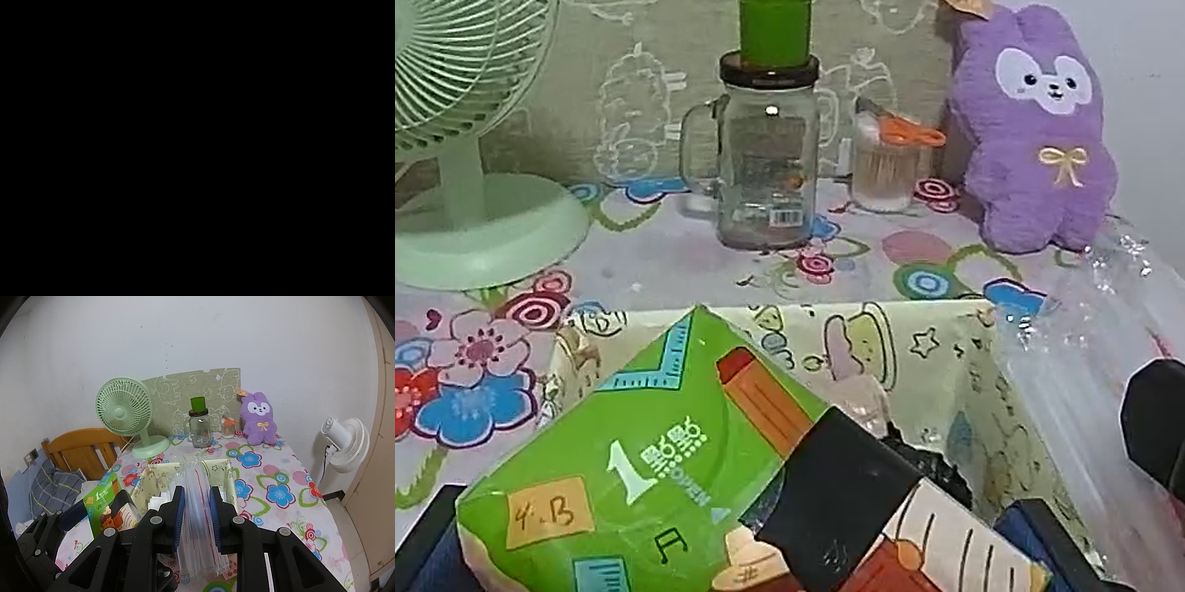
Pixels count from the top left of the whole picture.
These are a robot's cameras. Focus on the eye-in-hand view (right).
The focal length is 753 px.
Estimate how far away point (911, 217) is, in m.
0.62
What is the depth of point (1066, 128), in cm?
54.9
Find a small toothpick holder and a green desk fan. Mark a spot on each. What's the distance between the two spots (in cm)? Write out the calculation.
Small toothpick holder: at (883, 165), depth ≈ 60.3 cm
Green desk fan: at (402, 31), depth ≈ 37.7 cm
Offset across the image ≈ 31.3 cm
Depth offset = 60.3 - 37.7 = 22.6 cm
Distance = √(offset across the image² + depth offset²) = √(31.3² + 22.6²) = 38.6 cm
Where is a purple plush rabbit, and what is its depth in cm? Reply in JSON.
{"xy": [1037, 128], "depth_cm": 54.9}
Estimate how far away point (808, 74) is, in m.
0.51
